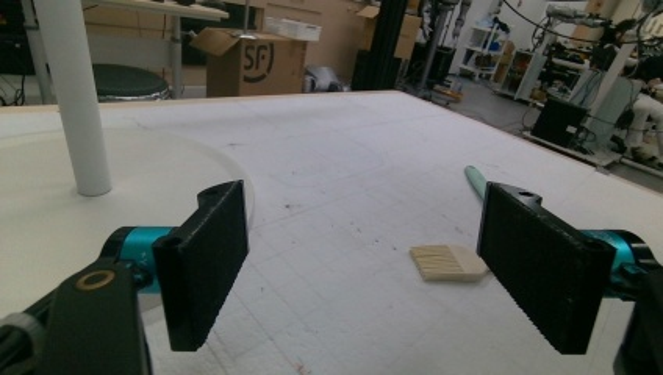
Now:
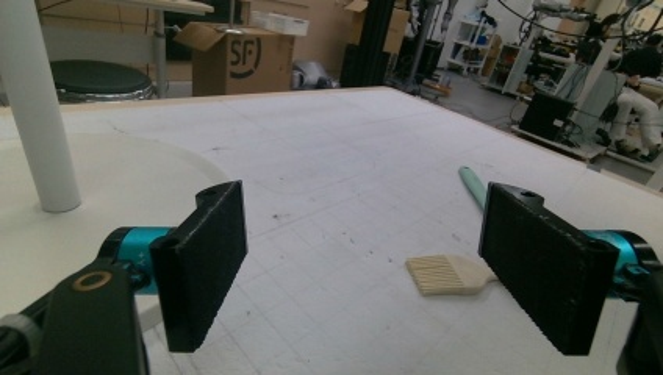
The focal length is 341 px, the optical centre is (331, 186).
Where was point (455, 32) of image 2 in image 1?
[467, 38]
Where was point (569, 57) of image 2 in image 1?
[584, 63]
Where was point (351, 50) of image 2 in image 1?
[362, 56]
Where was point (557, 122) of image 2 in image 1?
[570, 128]
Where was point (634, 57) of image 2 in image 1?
[651, 63]
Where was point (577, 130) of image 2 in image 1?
[591, 137]
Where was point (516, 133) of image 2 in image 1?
[528, 139]
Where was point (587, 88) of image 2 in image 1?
[601, 94]
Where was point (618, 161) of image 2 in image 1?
[634, 169]
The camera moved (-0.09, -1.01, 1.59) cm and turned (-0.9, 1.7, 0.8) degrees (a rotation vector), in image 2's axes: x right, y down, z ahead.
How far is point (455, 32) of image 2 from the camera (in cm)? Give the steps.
Match in image 1: (467, 38)
Lens distortion: small
Corrected for the turn = (467, 38) rotated by (0.9, -1.7, -0.8) degrees = (454, 31)
Parallax in x = 454 − 455 = -1 px, too small to triangulate
Depth ≈ 490.7 cm
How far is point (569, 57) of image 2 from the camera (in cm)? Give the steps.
Match in image 1: (584, 63)
Lens distortion: small
Corrected for the turn = (584, 63) rotated by (0.9, -1.7, -0.8) degrees = (568, 56)
Parallax in x = 568 − 569 = -1 px, too small to triangulate
Depth ≈ 408.9 cm
